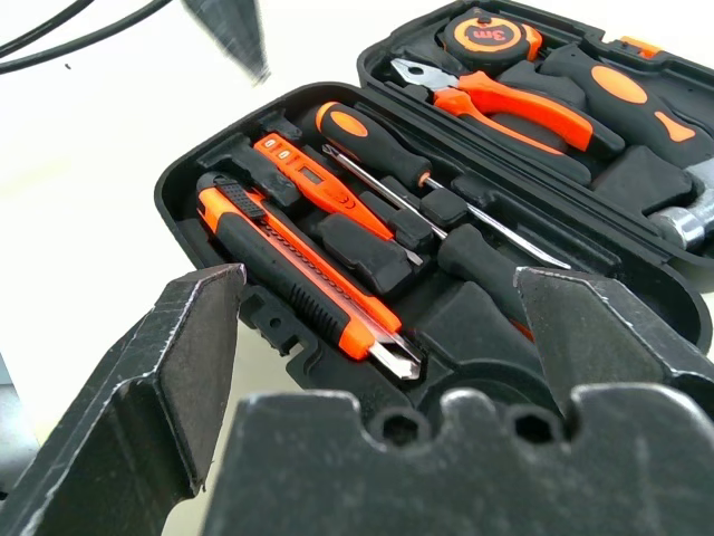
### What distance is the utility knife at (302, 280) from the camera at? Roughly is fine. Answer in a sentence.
From where the picture was taken, the utility knife at (302, 280) is about 193 mm away.

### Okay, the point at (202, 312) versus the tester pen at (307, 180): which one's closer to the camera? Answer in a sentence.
From the camera's viewpoint, the closer of the point at (202, 312) and the tester pen at (307, 180) is the point at (202, 312).

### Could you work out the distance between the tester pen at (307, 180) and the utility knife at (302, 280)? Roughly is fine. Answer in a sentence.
The segment joining the tester pen at (307, 180) and the utility knife at (302, 280) has a length of 68 mm.

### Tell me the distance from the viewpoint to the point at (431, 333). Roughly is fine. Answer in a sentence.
The camera sees the point at (431, 333) at a depth of 180 mm.

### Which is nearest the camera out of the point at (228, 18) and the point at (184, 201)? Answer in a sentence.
Comparing the point at (228, 18) and the point at (184, 201), the smaller distance from the camera belongs to the point at (228, 18).

